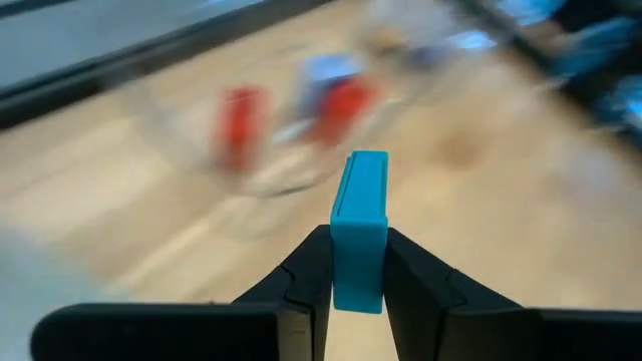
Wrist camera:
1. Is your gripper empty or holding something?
Holding something
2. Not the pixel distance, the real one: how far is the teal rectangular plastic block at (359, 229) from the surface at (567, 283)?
About 0.358 metres
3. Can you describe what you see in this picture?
Black gripper fingers hold a teal rectangular block above a blurry, light wood-coloured surface with some red and blue items on it.
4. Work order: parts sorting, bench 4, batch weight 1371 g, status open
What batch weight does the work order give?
1371 g
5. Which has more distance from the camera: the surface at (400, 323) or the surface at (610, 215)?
The surface at (610, 215)
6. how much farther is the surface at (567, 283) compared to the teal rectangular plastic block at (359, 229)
About 0.246 metres
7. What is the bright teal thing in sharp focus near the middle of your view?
A rectangular block
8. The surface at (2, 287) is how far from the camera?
About 0.198 metres
